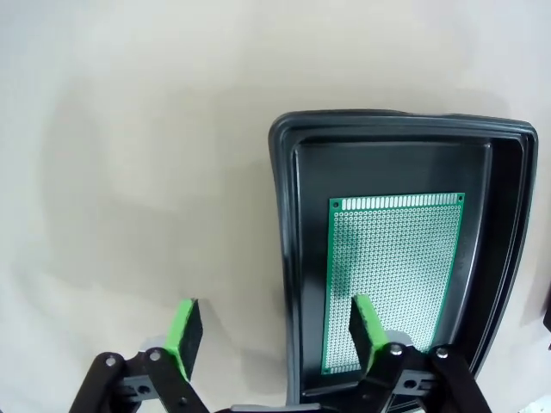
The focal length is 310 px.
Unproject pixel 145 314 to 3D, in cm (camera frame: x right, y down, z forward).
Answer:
(-7.5, 6.0, 16.2)

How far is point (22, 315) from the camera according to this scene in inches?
6.21

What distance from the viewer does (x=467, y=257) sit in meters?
0.165

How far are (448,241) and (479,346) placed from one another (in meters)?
0.079

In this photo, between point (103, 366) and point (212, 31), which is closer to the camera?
point (103, 366)

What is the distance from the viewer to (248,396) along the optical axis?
0.189 meters

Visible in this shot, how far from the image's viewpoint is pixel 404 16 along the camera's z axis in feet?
0.401

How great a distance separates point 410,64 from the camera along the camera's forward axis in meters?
0.130

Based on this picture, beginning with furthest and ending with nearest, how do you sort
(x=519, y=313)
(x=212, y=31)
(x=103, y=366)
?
(x=519, y=313), (x=212, y=31), (x=103, y=366)

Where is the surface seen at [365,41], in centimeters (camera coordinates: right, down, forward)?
(4.2, -7.9, 12.6)

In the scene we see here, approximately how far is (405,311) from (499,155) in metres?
0.109

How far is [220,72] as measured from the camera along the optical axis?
126 millimetres

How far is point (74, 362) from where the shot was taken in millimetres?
172

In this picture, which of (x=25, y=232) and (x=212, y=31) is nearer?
(x=212, y=31)

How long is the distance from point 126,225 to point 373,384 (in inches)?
5.14

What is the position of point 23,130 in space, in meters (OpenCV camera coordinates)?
(-0.135, -0.043, 0.123)

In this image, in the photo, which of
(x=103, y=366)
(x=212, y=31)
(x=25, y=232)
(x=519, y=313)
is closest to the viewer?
(x=103, y=366)

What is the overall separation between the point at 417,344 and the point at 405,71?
174 mm

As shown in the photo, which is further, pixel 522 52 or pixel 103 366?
pixel 522 52

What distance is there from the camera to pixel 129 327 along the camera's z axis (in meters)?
0.164

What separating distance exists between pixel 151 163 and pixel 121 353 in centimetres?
12.8

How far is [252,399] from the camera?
0.625ft

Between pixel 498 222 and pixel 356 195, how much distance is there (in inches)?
3.49
